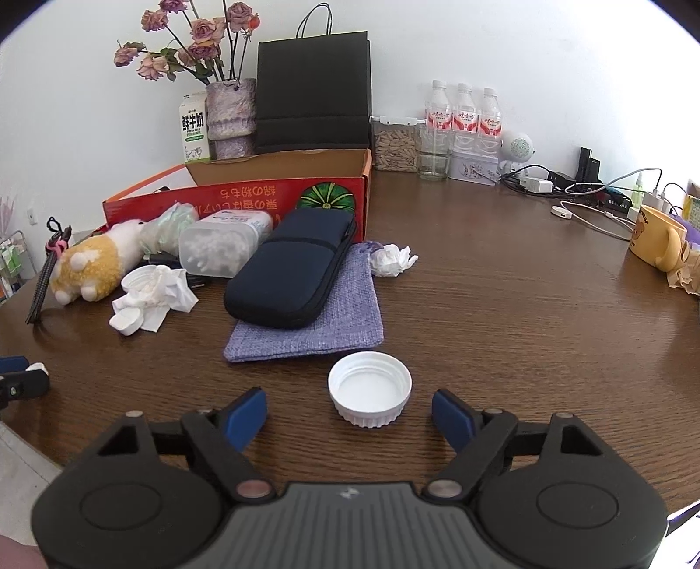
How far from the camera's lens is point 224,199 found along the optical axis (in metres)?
0.30

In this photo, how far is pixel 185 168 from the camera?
0.48 m

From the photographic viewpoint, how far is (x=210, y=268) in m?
0.24

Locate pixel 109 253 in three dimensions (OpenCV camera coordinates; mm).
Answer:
(-227, -59, 239)

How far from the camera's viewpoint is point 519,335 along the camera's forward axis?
20.9 centimetres

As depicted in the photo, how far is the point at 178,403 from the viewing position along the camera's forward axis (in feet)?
0.54

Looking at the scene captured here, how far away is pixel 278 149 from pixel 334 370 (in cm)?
64.5

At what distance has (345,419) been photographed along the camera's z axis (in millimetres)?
157

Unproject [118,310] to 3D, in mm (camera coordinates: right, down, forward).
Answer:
(-197, -5, 225)

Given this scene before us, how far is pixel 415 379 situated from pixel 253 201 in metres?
0.23

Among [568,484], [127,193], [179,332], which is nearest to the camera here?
[568,484]

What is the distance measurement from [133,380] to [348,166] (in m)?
0.44

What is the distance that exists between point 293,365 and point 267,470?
6.9 centimetres

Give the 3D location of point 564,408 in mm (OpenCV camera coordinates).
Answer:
(125, 54, 156)

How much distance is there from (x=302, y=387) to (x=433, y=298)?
12.6 cm

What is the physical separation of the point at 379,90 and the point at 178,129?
0.57 m

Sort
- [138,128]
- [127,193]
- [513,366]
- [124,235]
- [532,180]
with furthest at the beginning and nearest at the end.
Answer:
[138,128] > [532,180] > [127,193] > [124,235] > [513,366]

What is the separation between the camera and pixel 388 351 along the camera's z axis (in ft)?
0.65

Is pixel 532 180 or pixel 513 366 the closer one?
pixel 513 366

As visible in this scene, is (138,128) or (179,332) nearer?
(179,332)

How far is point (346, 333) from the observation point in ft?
0.61

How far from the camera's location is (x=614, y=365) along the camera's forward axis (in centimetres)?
17.9

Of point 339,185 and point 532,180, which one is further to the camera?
point 532,180
